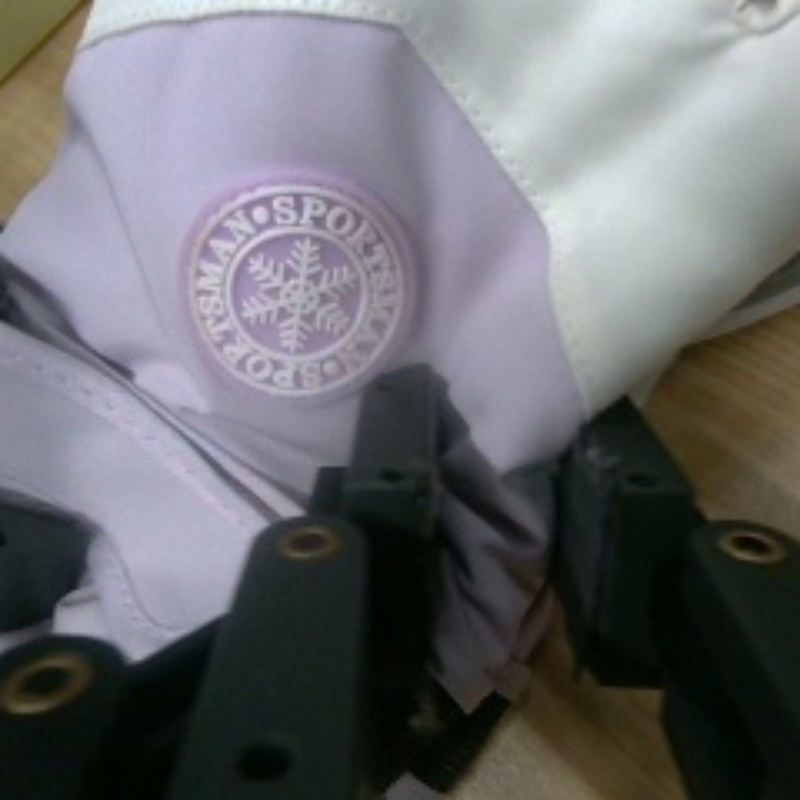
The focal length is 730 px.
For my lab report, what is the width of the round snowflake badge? 0.027 m
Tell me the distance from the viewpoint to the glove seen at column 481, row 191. 0.085 m
